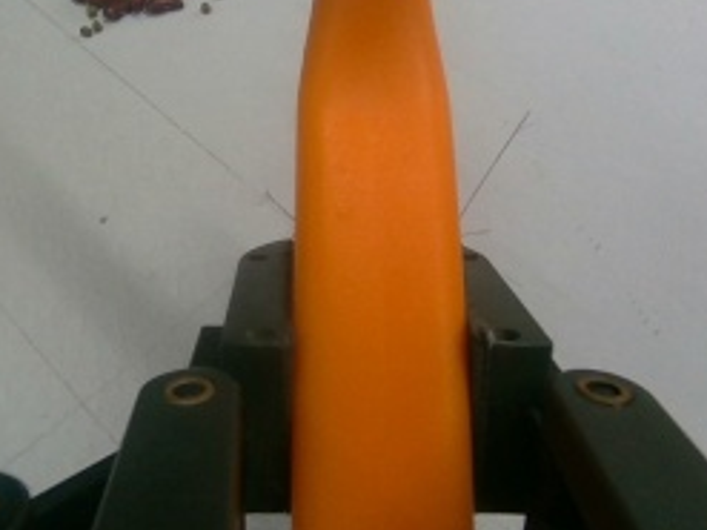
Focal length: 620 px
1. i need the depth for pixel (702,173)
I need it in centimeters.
25.3 cm.
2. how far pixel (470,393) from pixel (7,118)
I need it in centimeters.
22.6 cm.
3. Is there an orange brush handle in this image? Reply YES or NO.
YES.
